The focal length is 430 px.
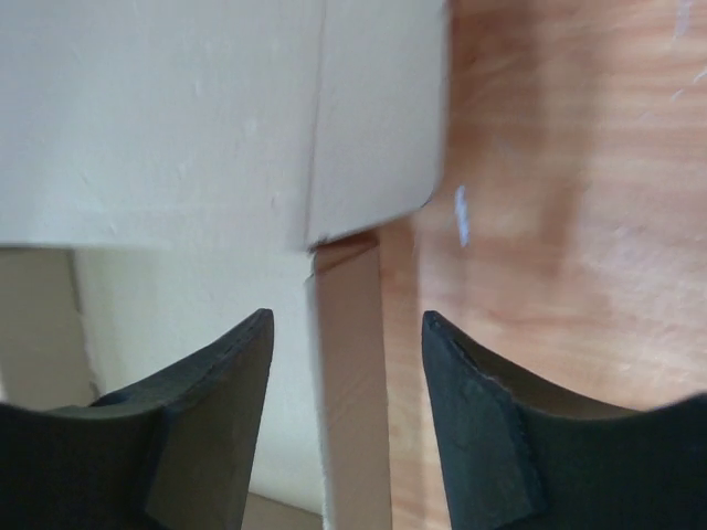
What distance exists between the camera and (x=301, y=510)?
0.925 feet

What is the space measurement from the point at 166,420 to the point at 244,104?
0.495 feet

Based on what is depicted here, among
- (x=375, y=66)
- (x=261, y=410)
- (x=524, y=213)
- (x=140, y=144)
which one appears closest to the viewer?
(x=261, y=410)

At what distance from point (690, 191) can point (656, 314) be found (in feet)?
0.161

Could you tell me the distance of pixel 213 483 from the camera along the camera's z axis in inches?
3.41

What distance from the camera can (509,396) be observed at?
2.97 inches

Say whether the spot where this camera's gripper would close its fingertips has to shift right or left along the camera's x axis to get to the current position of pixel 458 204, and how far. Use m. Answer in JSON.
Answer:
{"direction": "right", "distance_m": 0.056}

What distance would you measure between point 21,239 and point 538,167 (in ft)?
0.912

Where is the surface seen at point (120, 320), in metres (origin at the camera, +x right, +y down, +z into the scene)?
(-0.172, 0.044, 0.319)

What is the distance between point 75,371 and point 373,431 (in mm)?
260

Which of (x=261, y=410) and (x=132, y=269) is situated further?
(x=132, y=269)

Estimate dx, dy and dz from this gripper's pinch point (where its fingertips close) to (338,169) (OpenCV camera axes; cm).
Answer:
(0.2, -5.4, 0.9)

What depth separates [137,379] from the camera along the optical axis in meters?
0.326

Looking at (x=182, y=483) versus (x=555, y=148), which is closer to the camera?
(x=182, y=483)

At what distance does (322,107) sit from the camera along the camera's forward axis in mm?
165

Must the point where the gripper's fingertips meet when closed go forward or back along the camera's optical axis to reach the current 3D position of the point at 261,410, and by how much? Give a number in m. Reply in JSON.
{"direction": "back", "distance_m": 0.020}

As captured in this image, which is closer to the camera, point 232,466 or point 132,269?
point 232,466

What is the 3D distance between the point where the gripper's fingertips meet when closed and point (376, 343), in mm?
74

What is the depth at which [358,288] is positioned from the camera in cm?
19.6

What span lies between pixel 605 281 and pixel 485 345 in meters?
0.059

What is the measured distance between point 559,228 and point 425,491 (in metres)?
0.160

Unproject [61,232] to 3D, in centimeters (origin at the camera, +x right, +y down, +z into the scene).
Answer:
(-15.7, -1.6, 23.2)

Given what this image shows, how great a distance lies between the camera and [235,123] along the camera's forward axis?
0.185 metres

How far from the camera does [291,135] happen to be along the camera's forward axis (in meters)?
0.171

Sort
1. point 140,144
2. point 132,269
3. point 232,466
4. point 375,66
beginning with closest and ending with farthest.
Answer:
point 232,466 → point 375,66 → point 140,144 → point 132,269

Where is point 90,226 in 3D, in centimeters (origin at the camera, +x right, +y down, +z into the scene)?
(-13.6, -1.8, 22.2)

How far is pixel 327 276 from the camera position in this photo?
6.72 inches
